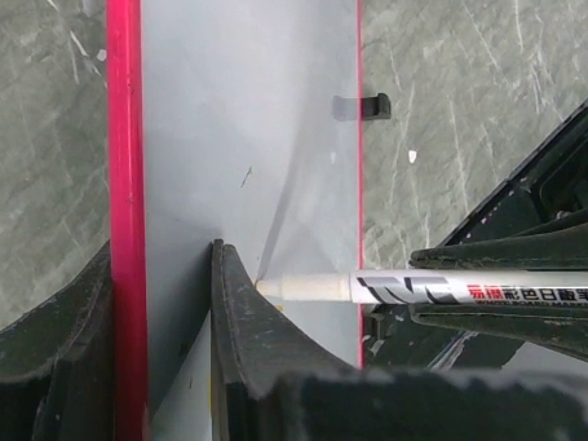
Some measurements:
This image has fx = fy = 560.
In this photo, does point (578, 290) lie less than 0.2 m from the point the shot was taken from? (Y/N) Y
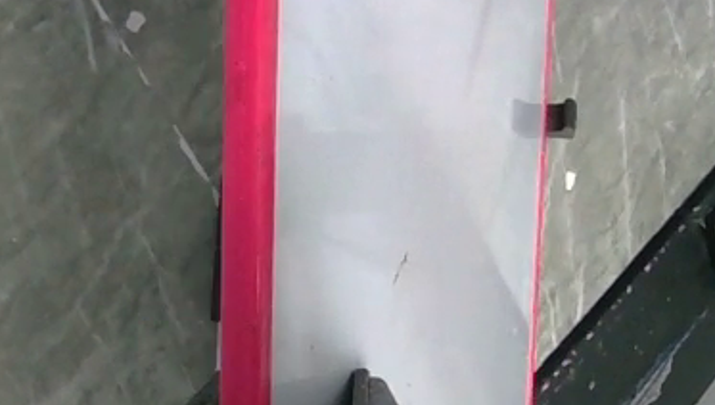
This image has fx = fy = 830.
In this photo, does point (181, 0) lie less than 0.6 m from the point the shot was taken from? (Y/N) Y
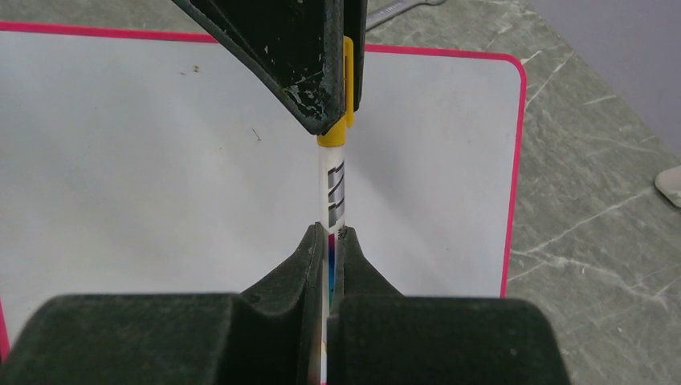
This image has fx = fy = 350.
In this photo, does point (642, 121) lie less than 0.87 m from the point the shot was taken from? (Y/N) Y
